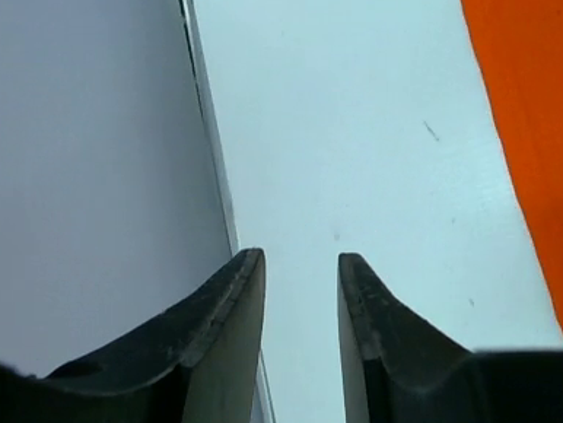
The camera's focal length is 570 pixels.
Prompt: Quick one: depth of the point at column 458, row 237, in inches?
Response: 14.3 in

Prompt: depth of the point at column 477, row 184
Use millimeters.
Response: 352 mm

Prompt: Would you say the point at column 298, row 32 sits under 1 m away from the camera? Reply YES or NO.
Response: YES

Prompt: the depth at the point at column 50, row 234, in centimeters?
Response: 44.3 cm

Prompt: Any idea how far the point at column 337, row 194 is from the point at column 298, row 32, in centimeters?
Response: 12.7 cm

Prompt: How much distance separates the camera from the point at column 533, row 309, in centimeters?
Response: 33.8 cm

